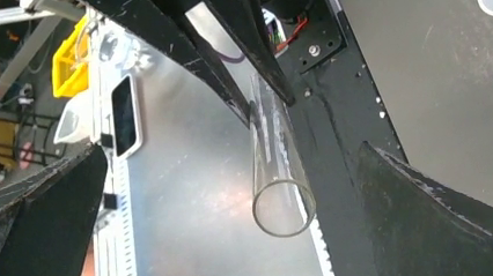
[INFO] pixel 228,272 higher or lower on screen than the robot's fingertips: lower
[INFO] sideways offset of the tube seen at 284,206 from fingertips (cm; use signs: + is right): 1.8
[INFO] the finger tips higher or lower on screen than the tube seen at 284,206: higher
